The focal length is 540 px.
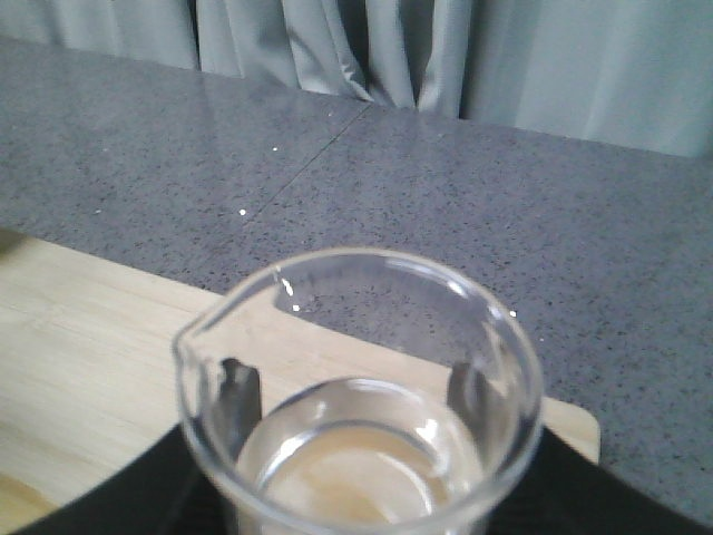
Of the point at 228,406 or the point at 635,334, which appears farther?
the point at 635,334

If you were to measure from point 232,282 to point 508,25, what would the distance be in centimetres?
34.3

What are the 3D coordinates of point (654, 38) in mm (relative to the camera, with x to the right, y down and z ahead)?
(227, -167, 424)

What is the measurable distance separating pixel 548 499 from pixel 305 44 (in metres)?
0.53

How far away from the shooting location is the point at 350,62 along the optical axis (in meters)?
0.52

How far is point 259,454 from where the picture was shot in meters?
0.10

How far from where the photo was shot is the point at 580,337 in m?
0.28

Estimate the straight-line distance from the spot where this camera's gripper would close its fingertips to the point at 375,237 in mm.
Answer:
235

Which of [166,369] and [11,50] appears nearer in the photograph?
[166,369]

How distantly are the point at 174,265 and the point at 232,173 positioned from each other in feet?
0.38

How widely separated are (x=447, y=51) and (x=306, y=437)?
434 millimetres

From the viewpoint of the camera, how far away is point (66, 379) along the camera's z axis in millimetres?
225

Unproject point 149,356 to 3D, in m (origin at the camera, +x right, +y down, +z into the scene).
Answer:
(-0.091, 0.043, 0.236)

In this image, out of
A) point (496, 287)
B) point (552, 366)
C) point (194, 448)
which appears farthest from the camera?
point (496, 287)

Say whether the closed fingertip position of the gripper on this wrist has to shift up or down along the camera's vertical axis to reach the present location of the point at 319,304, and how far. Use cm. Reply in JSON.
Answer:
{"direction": "up", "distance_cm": 2.3}

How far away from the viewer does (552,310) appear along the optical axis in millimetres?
298

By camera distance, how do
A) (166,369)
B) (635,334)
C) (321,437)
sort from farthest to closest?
(635,334)
(166,369)
(321,437)

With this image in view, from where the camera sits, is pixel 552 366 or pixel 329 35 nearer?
pixel 552 366

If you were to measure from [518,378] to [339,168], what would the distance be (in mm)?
317

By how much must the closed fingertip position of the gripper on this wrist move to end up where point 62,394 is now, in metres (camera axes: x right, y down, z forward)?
(-0.119, 0.023, 0.102)

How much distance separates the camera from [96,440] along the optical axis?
7.97 inches

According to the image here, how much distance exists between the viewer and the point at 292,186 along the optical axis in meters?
0.40

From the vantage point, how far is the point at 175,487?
0.233ft

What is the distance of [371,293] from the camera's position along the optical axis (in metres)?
0.10

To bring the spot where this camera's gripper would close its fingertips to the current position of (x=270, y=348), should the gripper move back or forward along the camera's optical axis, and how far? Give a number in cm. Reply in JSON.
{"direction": "back", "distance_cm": 2.1}

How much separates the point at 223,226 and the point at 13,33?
51.8 cm

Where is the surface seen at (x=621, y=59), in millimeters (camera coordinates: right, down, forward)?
(209, -157, 442)
